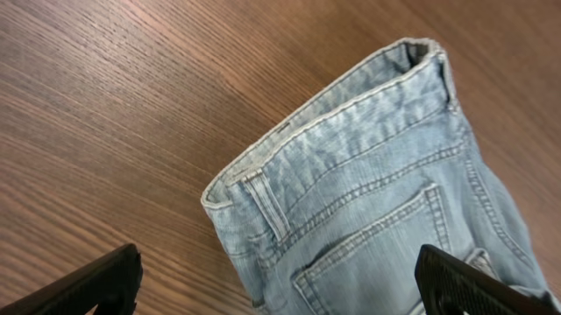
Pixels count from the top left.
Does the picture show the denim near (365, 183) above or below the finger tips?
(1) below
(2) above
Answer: (2)
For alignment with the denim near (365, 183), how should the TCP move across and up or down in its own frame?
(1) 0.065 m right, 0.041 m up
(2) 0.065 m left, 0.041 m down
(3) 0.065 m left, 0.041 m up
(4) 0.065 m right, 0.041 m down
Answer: (4)
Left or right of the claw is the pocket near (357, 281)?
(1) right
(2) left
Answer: (1)
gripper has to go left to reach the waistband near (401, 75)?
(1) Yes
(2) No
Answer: (2)
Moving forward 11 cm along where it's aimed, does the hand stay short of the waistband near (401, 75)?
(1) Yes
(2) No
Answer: (1)
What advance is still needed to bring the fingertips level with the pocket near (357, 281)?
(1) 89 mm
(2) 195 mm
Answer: (1)
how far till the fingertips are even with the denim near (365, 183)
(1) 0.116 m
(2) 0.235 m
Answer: (1)
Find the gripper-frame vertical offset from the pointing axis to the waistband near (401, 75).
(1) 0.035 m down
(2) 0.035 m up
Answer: (2)
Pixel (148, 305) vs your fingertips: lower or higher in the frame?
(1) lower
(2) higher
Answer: (1)
